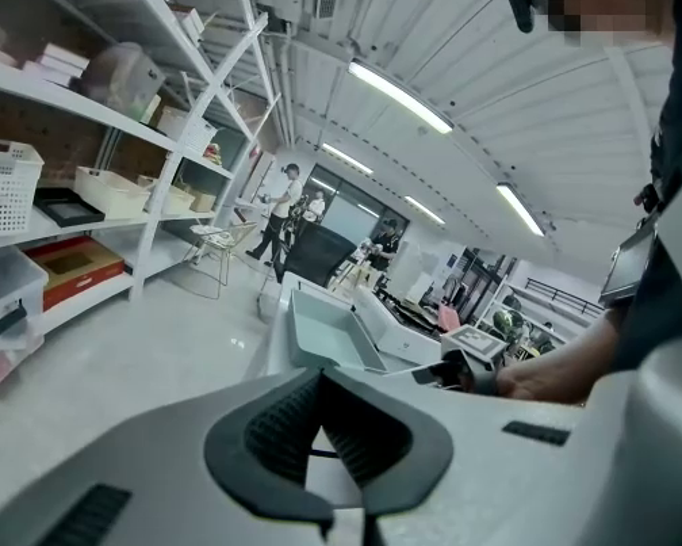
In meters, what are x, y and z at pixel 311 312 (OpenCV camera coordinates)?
(-0.063, 0.086, 0.438)

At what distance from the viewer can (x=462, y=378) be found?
7.61 inches

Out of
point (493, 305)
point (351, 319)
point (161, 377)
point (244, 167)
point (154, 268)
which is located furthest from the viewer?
point (493, 305)

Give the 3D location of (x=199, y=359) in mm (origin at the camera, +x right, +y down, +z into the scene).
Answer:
(-805, 508, 966)

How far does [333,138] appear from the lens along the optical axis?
3813 millimetres

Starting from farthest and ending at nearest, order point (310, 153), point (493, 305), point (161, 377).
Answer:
point (310, 153) > point (493, 305) > point (161, 377)

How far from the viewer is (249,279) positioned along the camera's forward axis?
2.26 metres

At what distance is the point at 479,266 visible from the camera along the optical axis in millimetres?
4432

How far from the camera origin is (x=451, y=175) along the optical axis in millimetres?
3152

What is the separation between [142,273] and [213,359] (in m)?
0.72

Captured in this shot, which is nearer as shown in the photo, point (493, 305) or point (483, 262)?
point (493, 305)

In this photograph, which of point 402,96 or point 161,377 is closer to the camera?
point 161,377

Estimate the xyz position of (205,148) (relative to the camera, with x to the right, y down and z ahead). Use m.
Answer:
(-0.898, -0.850, 1.075)

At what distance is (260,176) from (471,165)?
377.8 cm

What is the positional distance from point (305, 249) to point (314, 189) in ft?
10.37

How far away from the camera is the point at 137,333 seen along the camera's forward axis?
0.80 m

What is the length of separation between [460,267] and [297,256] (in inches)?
169.47

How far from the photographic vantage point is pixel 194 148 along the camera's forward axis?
97.2 centimetres

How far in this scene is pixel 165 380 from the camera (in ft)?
2.38

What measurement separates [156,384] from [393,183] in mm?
4733

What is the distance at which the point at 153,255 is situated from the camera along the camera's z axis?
121.1cm

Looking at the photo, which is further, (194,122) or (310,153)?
(310,153)

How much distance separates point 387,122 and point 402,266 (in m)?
3.51
